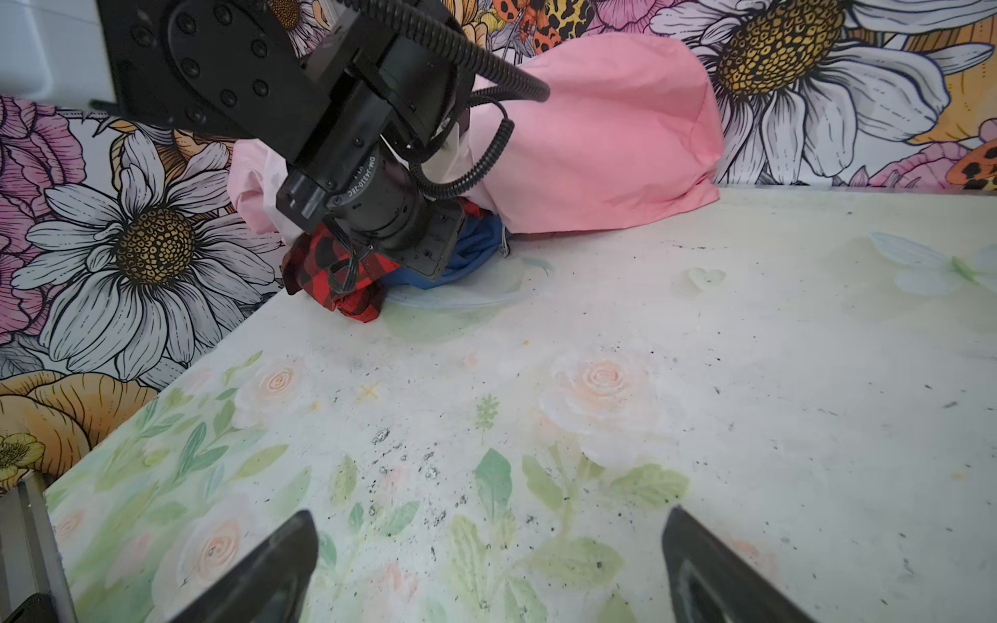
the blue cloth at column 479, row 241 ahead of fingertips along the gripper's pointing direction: 39.5 cm
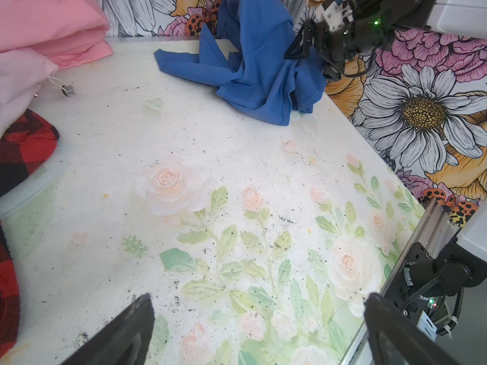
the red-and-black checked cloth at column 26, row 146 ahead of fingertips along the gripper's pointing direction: 21.7 cm
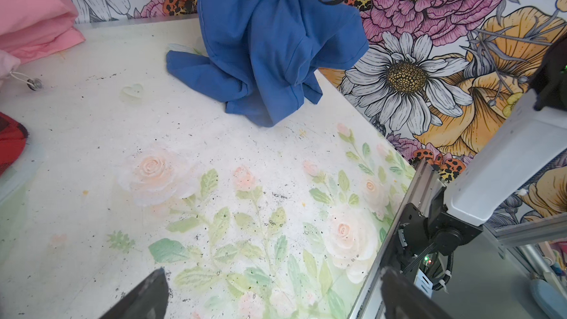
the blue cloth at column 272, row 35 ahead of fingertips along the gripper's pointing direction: 35.4 cm
